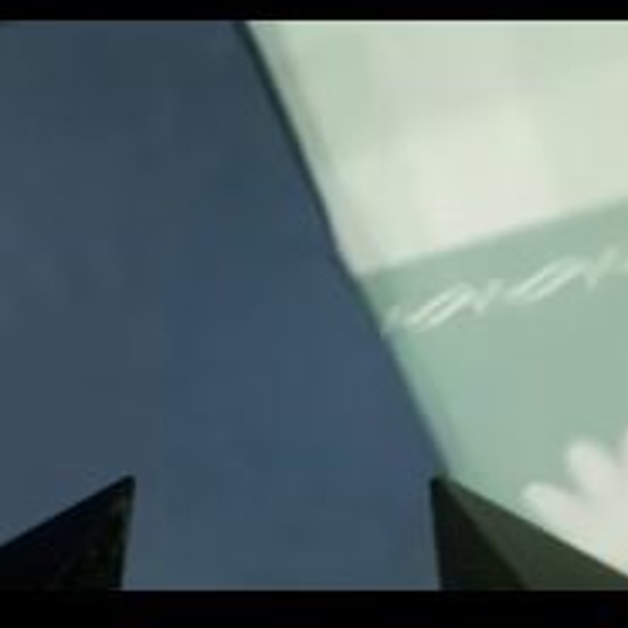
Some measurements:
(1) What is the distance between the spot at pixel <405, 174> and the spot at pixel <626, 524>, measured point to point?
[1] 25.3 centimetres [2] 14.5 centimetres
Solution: [2] 14.5 centimetres
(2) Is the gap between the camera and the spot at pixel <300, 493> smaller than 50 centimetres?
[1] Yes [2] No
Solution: [1] Yes
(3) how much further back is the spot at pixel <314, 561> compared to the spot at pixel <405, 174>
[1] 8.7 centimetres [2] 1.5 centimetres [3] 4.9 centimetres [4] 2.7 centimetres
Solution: [3] 4.9 centimetres
